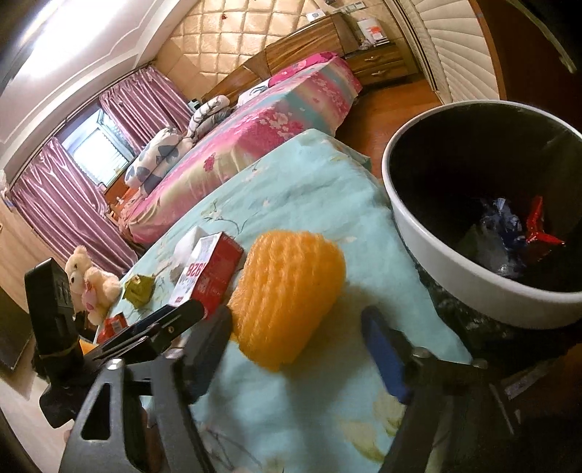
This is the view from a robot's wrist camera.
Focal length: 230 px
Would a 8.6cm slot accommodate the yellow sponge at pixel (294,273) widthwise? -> Yes
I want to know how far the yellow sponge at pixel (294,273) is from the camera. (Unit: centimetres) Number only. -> 11.1
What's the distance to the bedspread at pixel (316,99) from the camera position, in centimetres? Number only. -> 99.1
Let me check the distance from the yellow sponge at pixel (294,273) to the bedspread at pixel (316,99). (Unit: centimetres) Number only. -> 119.5
